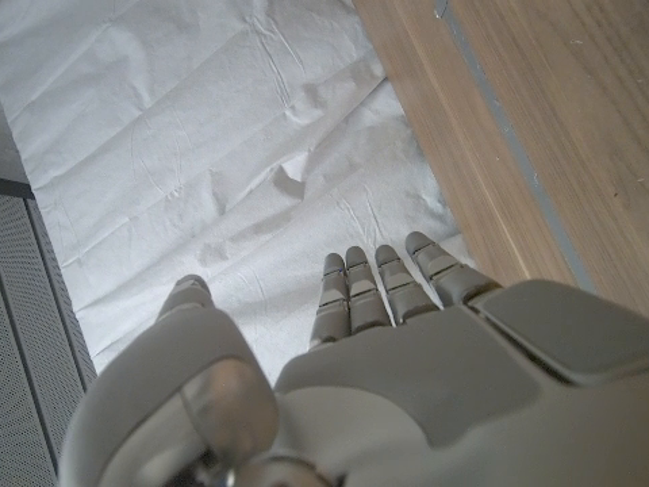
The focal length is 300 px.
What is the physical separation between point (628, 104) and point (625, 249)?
0.092m

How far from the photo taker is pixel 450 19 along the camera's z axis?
1.027 feet

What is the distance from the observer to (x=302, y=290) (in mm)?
600

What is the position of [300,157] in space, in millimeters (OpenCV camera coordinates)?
(-51, -156, 601)

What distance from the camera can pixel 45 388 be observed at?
1082 mm

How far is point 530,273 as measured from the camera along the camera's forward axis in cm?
37.1

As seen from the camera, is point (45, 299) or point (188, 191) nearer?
point (188, 191)

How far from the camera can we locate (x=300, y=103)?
619 millimetres

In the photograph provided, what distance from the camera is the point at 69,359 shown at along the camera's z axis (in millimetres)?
1207

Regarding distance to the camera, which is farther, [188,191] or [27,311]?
[27,311]

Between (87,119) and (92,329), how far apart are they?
0.469 m

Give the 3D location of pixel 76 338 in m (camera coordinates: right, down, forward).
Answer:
(-1.162, 0.409, 1.263)

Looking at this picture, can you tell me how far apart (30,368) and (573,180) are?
166.4 cm

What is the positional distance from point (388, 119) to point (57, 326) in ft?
5.118

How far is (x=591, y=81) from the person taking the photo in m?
0.198

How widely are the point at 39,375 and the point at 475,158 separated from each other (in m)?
1.621

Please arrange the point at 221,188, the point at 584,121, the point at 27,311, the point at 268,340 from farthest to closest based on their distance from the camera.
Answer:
the point at 27,311 → the point at 221,188 → the point at 268,340 → the point at 584,121

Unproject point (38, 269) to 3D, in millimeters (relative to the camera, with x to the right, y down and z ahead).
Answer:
(-1299, 109, 1219)

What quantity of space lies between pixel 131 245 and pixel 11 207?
112.0 centimetres

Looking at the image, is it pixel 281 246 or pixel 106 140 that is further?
pixel 106 140

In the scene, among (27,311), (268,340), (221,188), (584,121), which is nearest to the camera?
(584,121)

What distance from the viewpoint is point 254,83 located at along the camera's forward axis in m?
0.621

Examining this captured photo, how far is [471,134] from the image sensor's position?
0.369 meters
